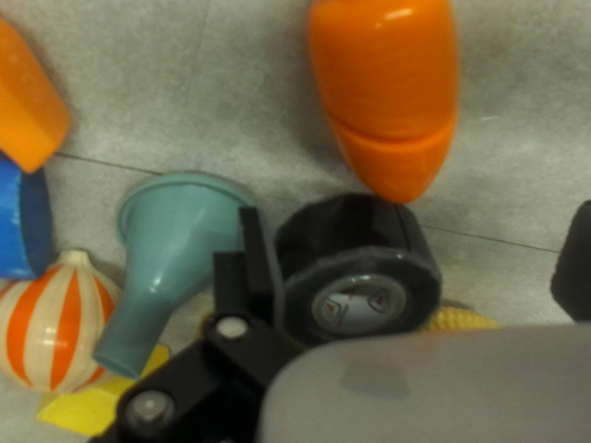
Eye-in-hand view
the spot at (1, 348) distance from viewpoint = 16.0 centimeters
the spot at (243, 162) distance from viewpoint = 17.5 centimeters
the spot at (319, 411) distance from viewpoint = 7.3 centimeters
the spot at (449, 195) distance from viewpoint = 19.5 centimeters
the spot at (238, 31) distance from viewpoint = 14.4 centimeters
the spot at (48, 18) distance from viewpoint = 13.5 centimeters
